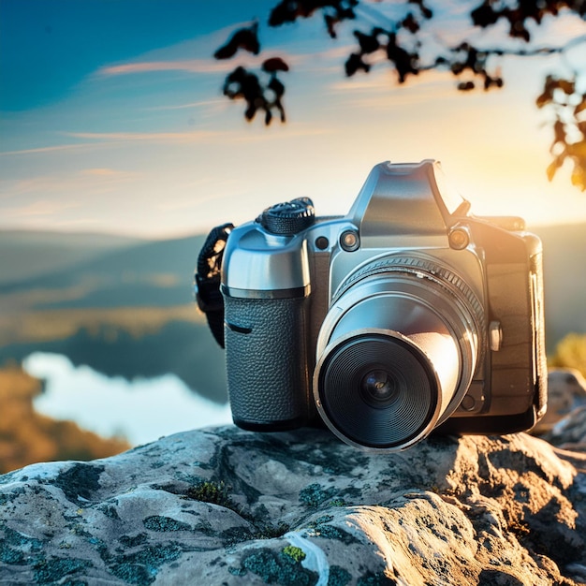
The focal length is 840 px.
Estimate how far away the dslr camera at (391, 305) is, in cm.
32.6
